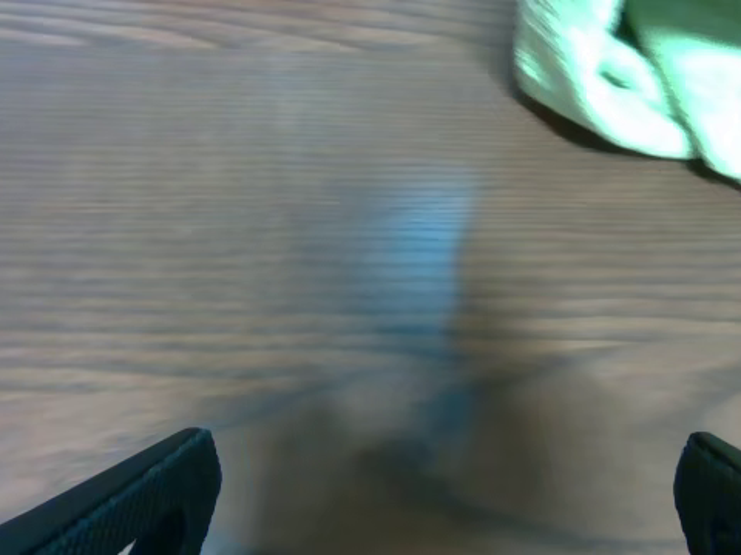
| lateral correction for the cloth at x=718, y=93 | right |
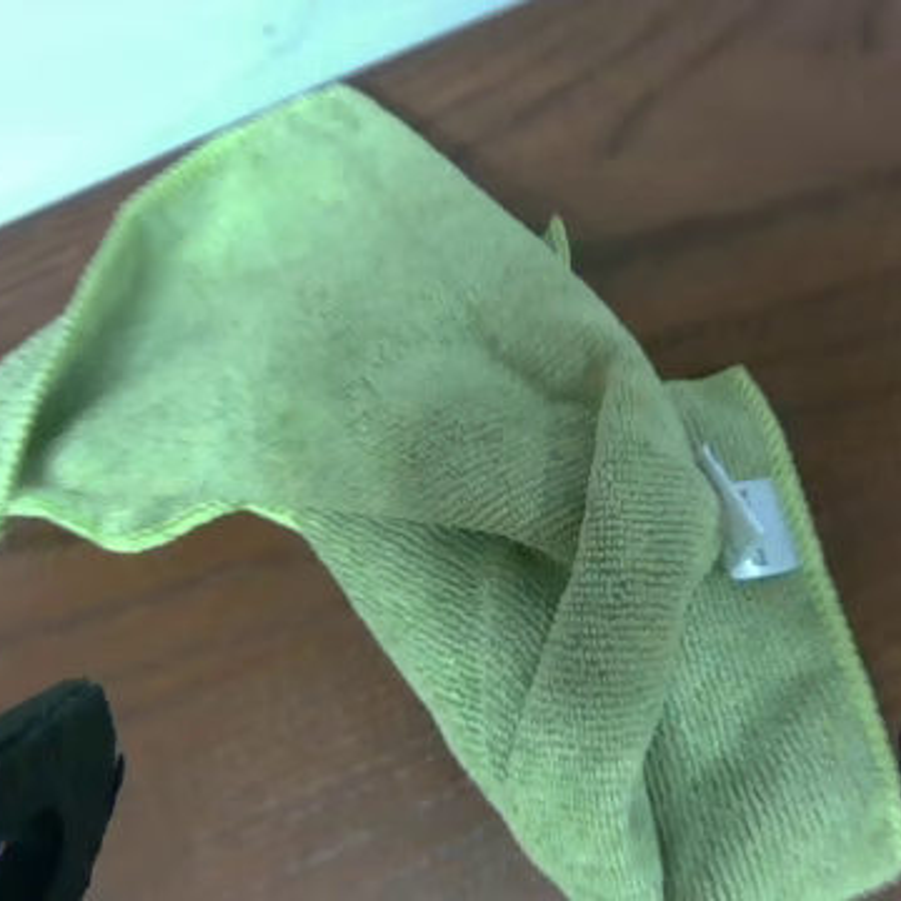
| lateral correction for the cloth at x=334, y=361 | left |
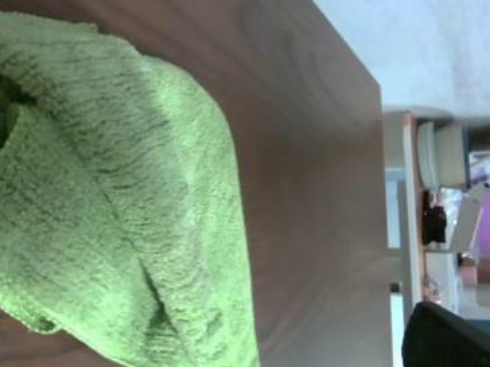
| lateral correction for the cloth at x=22, y=141 | left |
